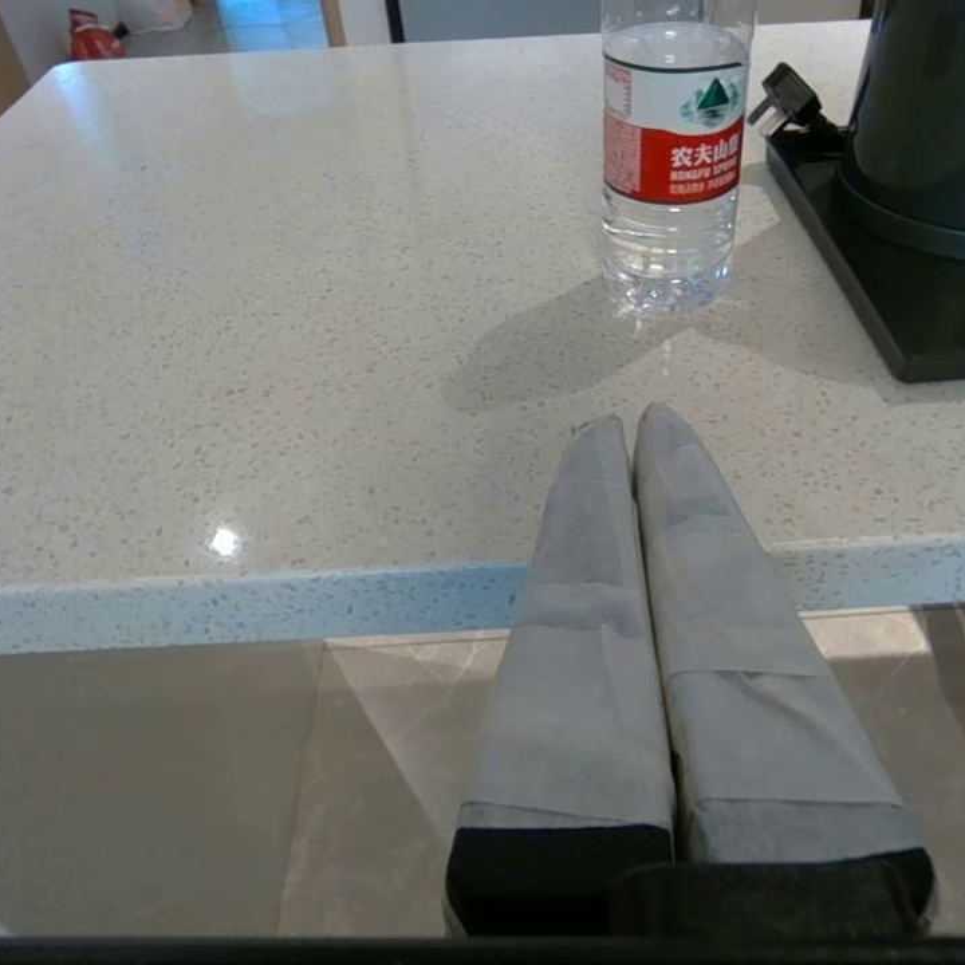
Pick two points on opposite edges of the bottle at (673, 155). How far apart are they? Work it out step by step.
True span ≈ 5.4 cm
Edge pixels: (605, 155), (739, 155)
Apparent span = 739 - 605 = 134 px
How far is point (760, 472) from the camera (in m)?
0.319
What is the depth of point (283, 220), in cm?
46.3
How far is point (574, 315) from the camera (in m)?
0.388
